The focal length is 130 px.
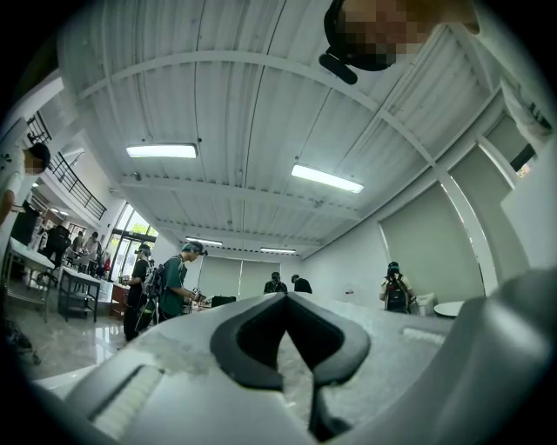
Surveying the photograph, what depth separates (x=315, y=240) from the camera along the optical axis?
4278mm

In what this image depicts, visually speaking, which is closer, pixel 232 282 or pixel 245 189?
pixel 245 189

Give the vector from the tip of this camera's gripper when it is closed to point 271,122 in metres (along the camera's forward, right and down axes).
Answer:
(1.184, -0.141, -1.244)

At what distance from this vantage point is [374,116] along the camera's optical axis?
1027 millimetres

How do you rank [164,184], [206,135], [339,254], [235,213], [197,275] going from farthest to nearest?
1. [197,275]
2. [339,254]
3. [235,213]
4. [164,184]
5. [206,135]

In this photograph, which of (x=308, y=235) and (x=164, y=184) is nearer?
(x=164, y=184)

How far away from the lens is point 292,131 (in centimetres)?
139.0

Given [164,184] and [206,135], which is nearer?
[206,135]

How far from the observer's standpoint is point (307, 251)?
191.09 inches

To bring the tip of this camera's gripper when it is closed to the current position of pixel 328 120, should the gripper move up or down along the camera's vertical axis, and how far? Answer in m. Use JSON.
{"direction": "up", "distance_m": 1.273}

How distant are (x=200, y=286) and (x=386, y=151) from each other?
6229 millimetres

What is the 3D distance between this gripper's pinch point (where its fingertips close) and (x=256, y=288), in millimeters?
5267

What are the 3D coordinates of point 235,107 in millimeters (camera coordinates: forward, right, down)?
(1102, -527, -1297)

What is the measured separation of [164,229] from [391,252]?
6388mm

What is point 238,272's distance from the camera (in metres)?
4.709

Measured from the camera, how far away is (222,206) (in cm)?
268.3

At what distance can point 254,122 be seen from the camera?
1.276m

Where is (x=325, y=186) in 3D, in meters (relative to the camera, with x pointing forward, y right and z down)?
(2.208, 0.737, -0.683)

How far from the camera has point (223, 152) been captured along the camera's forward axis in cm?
160.2

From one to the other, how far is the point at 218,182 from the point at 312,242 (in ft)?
10.745

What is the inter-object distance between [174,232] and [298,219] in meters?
4.215

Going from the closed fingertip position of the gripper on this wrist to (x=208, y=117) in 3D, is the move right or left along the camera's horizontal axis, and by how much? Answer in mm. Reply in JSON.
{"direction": "left", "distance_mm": 889}

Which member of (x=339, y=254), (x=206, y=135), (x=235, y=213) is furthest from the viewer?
(x=339, y=254)

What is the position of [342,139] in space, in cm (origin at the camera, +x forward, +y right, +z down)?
(143.6, 76.5, -111.2)

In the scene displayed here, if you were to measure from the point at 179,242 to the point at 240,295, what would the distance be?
3.074 meters

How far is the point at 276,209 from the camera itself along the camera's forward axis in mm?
2795

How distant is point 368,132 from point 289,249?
144.75 inches
